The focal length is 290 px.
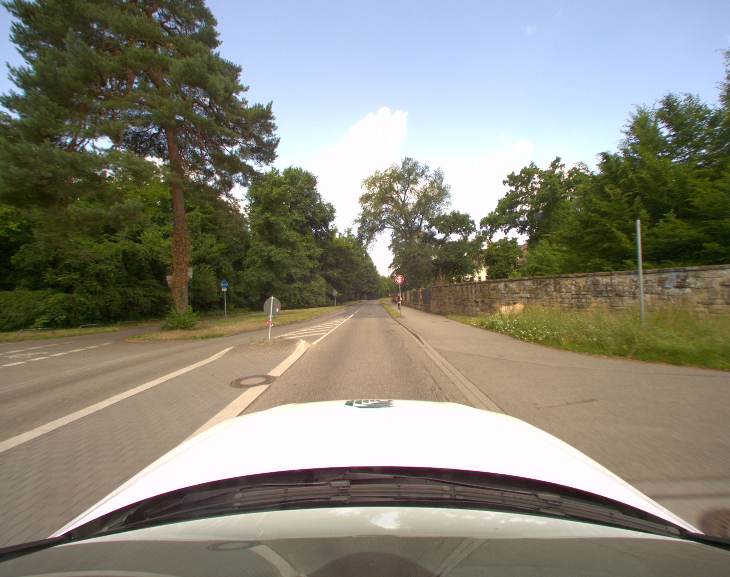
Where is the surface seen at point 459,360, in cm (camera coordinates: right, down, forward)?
(203, 151, 618)

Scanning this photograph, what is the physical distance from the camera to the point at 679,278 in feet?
29.6

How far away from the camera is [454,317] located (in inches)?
621

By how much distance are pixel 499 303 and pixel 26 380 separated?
16075 millimetres

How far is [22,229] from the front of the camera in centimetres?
1743

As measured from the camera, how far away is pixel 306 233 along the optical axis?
142 feet

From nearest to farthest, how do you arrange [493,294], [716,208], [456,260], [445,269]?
[716,208] < [493,294] < [456,260] < [445,269]

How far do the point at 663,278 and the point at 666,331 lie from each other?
190 inches

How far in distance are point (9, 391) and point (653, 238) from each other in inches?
705

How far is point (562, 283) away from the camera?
38.0ft

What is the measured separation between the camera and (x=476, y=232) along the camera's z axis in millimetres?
51375

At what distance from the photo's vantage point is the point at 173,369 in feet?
21.2

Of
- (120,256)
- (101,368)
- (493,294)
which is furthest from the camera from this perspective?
(120,256)

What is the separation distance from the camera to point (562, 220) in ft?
61.4

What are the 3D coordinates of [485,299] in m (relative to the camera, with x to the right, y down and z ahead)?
(6.18, 0.54, 14.92)

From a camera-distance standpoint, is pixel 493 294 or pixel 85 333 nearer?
pixel 493 294

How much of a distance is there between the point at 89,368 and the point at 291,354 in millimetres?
5243

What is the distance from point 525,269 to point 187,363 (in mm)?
45616

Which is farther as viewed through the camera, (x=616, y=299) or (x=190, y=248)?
(x=190, y=248)

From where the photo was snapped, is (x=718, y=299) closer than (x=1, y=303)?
Yes

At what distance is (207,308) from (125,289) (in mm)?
22340

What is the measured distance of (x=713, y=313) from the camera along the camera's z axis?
24.7 ft

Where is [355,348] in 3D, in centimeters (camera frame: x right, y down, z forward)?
(-26, 162, 796)
